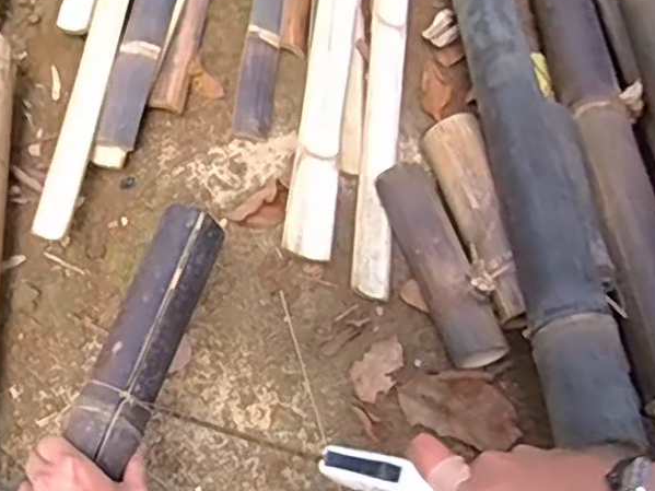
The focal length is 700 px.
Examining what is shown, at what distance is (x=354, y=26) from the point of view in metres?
0.980

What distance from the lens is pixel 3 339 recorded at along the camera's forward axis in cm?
71.6

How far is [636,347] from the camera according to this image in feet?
2.516

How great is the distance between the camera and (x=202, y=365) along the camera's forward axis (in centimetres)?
74.0

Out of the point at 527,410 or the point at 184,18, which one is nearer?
the point at 527,410

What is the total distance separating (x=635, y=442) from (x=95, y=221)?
0.585 m

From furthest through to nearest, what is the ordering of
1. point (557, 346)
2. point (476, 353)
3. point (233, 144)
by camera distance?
point (233, 144) → point (476, 353) → point (557, 346)

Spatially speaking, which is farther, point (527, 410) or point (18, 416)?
point (527, 410)

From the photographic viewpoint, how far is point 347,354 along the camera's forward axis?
765 millimetres

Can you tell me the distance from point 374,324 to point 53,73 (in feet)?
1.703

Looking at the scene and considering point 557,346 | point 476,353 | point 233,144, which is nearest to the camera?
point 557,346

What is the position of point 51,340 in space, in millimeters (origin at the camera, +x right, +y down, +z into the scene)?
(-301, 103, 727)

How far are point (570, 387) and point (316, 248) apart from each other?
0.979 feet

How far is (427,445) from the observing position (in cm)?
42.2

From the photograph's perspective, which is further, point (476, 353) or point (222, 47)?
point (222, 47)

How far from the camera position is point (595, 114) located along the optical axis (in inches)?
34.85

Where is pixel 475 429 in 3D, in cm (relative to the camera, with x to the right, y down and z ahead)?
(14.8, 19.1, 74.5)

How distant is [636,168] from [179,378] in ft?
1.823

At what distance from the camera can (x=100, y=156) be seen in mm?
798

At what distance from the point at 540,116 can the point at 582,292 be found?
0.234m

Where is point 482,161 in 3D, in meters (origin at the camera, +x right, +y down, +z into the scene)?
(0.166, -0.090, 0.830)

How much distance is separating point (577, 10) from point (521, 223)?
0.365m

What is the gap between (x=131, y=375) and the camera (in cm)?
55.4
